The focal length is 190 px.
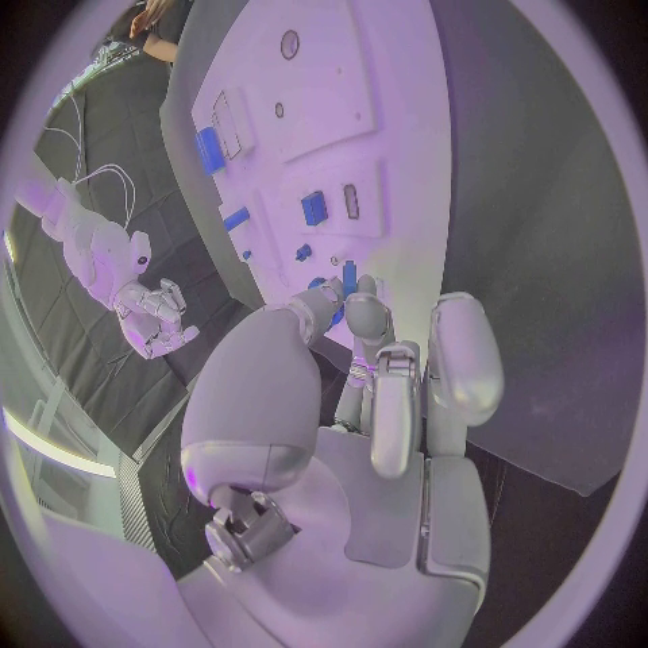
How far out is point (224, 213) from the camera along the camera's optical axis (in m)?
0.303

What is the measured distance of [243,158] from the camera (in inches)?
7.96

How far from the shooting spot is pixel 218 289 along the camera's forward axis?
123.3 cm

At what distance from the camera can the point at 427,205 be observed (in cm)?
11.3

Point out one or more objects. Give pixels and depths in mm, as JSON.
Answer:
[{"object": "board", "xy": [392, 150], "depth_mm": 105}]

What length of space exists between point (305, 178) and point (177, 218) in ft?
3.925

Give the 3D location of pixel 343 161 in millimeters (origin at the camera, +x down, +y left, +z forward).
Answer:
(-112, -13, 132)

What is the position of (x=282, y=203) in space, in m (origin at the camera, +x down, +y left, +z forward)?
(-0.120, 0.056, 0.202)

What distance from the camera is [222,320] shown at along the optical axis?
1312 mm

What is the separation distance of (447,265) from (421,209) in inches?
1.77

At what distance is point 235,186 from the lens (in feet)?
0.817

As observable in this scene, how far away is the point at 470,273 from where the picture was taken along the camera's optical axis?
4.78 inches

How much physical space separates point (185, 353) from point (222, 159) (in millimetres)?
1302

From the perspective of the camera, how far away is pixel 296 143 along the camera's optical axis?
0.141 m

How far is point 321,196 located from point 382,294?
0.102m

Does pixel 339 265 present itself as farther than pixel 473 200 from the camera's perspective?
Yes

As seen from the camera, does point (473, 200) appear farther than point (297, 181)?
No

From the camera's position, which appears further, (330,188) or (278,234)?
(278,234)
